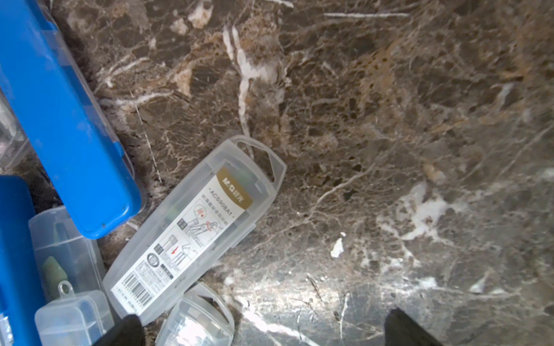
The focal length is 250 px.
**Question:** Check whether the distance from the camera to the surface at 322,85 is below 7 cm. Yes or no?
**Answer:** No.

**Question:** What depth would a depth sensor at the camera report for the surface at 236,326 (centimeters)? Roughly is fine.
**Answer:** About 16 cm.

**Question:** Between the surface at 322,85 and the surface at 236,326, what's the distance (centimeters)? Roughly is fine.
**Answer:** About 15 cm.

